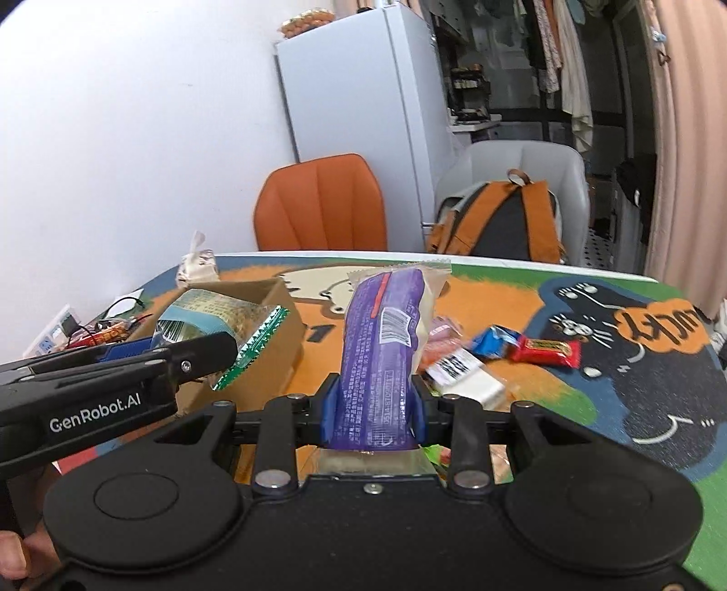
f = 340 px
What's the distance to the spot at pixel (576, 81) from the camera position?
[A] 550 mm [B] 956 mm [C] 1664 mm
C
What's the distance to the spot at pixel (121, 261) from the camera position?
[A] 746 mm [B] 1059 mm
A
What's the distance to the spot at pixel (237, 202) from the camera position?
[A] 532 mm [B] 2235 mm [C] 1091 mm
C
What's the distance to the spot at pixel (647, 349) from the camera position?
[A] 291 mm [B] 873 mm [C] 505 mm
A
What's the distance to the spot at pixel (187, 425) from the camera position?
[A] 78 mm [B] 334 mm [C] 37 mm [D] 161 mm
A
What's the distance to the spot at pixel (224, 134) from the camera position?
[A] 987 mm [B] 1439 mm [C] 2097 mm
A
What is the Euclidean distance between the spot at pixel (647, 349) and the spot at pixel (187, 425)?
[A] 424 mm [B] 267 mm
A
